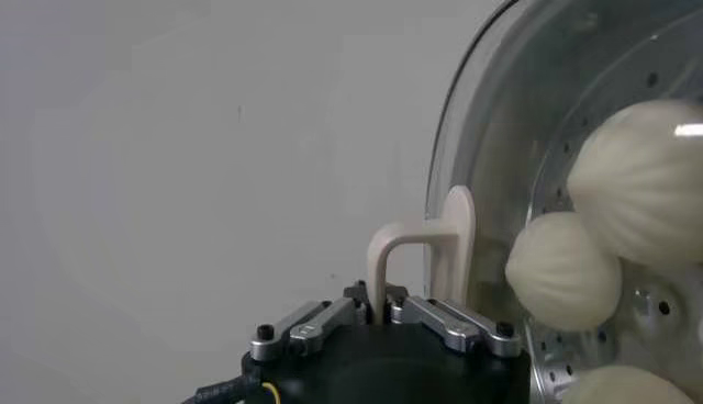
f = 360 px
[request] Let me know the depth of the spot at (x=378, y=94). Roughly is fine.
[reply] 49 cm
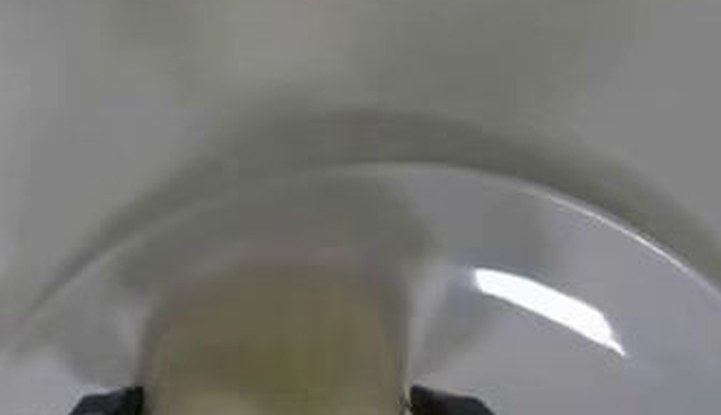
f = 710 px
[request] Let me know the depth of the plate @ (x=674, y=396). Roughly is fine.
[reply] 26 cm
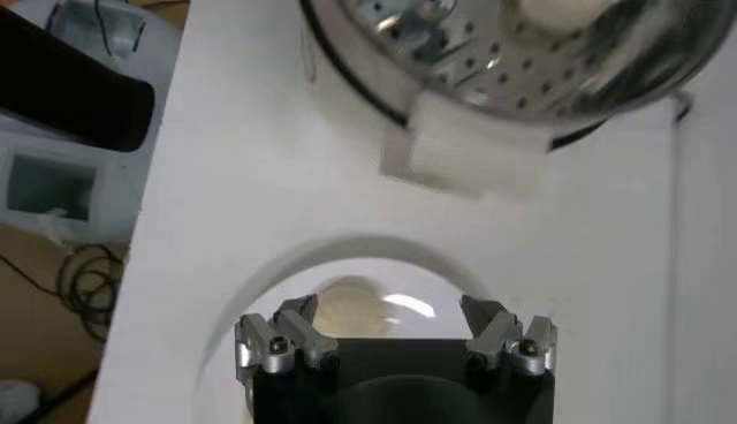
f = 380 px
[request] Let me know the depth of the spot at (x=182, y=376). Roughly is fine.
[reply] 34 cm
